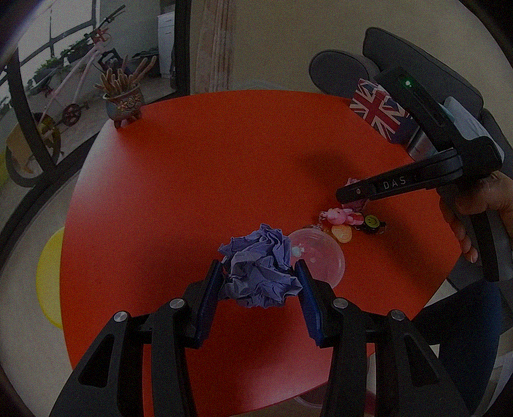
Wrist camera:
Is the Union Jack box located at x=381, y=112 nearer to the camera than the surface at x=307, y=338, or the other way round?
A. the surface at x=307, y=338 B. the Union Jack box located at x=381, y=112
A
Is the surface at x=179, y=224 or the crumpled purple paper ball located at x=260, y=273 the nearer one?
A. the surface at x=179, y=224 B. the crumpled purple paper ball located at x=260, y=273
B
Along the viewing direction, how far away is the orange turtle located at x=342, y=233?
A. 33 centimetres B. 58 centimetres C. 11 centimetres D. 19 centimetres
D
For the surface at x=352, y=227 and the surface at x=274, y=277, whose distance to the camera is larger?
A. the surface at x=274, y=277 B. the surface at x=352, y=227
B
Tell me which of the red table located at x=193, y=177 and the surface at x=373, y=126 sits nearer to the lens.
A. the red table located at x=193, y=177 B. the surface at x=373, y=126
A
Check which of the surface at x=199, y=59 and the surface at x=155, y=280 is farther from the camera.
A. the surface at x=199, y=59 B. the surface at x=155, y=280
A
